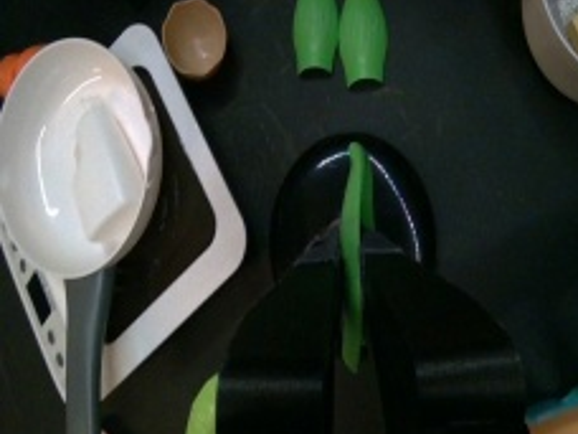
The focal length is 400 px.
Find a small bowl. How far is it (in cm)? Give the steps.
Pixel: (193, 34)
Opposite edges: (165, 48), (225, 28)
Apparent size = √((225 − 165)² + (48 − 28)²) = 63 px
Actual size ≈ 4.5 cm
Distance = focal length × actual size / apparent size = 400 × 4.5 / 63 = 28.6 cm
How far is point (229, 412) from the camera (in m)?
0.07
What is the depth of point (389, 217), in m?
0.27
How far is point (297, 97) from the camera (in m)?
0.30
